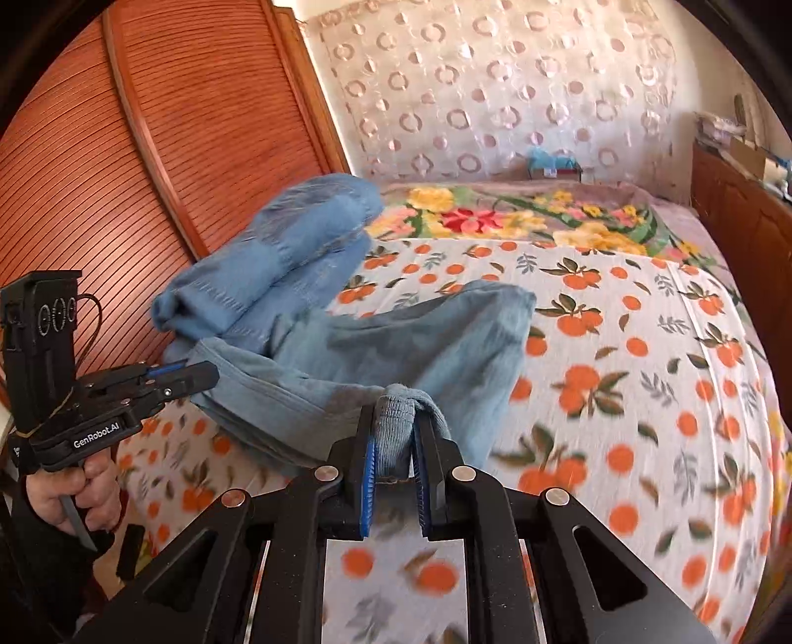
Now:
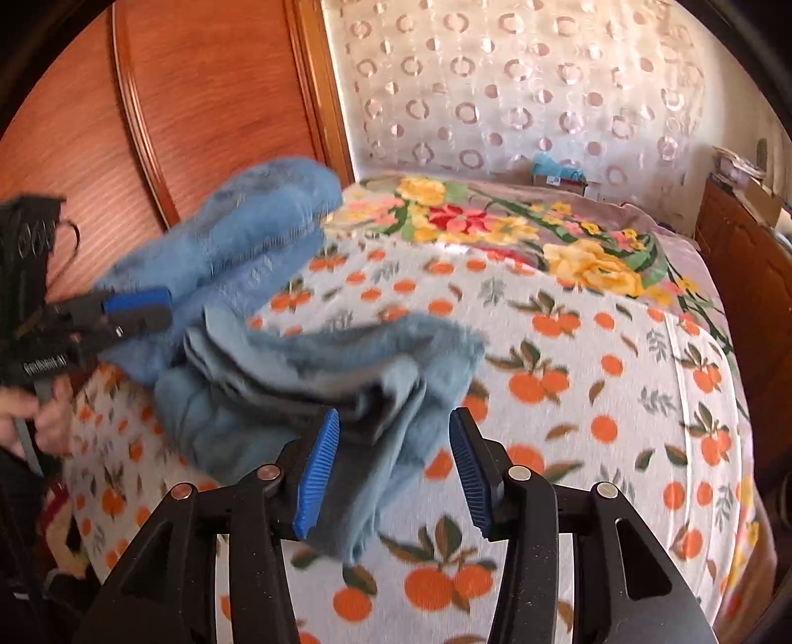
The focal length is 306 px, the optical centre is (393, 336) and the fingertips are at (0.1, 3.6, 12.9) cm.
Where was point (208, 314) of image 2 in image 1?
[286, 310]
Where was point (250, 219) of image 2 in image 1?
[313, 223]
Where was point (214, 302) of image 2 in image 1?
[289, 299]
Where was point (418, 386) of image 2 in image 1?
[494, 330]
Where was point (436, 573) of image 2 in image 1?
[540, 472]
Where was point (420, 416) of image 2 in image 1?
[500, 352]
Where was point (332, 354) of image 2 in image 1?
[411, 323]
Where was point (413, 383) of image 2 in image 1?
[489, 329]
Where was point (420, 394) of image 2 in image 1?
[496, 335]
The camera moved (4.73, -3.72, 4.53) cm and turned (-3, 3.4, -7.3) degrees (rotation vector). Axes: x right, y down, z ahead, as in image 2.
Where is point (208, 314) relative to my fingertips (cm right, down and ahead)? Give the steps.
In image 1: (286, 310)
Lens distortion: too large to triangulate
Depth by eye ≈ 20.6 cm
Right of the camera ≈ -14.4 cm
Down from the camera ≈ -1.7 cm
From the fingertips = (right, down, depth) - fingertips = (-14.4, -1.7, 20.6) - (0.1, 3.6, 12.9) = (-14.5, -5.3, 7.7) cm
Between the fingers? no
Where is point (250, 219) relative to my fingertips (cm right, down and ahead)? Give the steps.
In image 1: (313, 223)
Lens distortion: too large to triangulate
Depth by eye ≈ 24.7 cm
Right of the camera ≈ -13.4 cm
Down from the camera ≈ -10.9 cm
From the fingertips = (right, down, depth) - fingertips = (-13.4, -10.9, 24.7) - (0.1, 3.6, 12.9) = (-13.5, -14.5, 11.8) cm
Between the fingers? no
